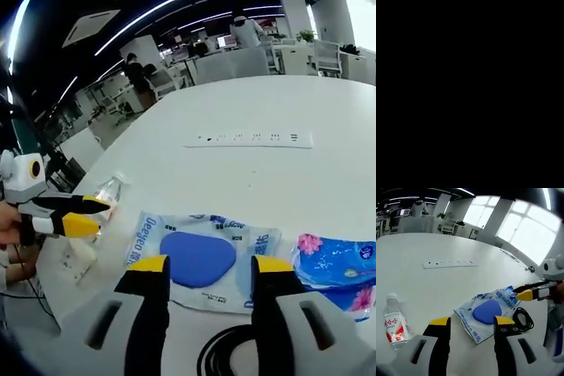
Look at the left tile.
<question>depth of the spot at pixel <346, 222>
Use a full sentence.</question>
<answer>The z-distance from the camera to the spot at pixel <346, 222> is 5.6 inches.</answer>
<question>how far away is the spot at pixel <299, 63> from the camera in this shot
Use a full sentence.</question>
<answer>The estimated depth of the spot at pixel <299, 63> from the camera is 64.1 inches.</answer>
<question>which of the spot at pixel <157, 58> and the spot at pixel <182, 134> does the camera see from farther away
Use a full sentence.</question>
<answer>When the spot at pixel <157, 58> and the spot at pixel <182, 134> are compared by camera distance, the farther is the spot at pixel <157, 58>.</answer>
